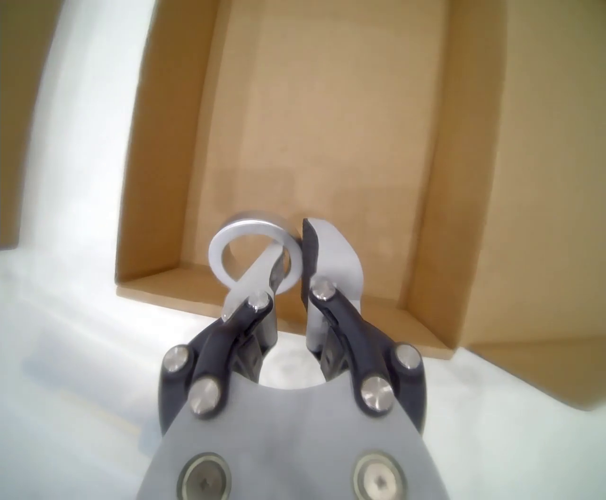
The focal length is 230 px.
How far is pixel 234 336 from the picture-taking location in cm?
7.5

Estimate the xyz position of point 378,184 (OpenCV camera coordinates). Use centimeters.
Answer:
(6.9, -4.8, 18.6)

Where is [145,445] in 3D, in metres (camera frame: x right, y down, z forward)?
(-0.153, 0.207, 0.220)

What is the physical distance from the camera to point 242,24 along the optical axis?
186mm

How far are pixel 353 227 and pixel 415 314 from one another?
8.3cm

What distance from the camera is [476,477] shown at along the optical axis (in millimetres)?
195

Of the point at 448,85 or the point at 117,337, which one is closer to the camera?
the point at 448,85

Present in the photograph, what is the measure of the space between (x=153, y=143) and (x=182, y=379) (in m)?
0.151

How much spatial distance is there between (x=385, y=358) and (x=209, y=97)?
0.739ft

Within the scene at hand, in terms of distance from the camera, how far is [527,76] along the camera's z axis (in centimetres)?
11.4

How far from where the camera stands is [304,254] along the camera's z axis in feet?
0.379

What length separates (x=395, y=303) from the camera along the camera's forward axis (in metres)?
0.190

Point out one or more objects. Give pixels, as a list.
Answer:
- silver metal ring [227, 246]

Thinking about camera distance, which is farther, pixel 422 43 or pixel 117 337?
pixel 117 337

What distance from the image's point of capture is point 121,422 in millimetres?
220

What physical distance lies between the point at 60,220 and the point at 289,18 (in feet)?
0.931

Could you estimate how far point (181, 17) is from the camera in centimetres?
14.8

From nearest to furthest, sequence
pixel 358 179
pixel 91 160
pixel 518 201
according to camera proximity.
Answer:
pixel 518 201, pixel 358 179, pixel 91 160
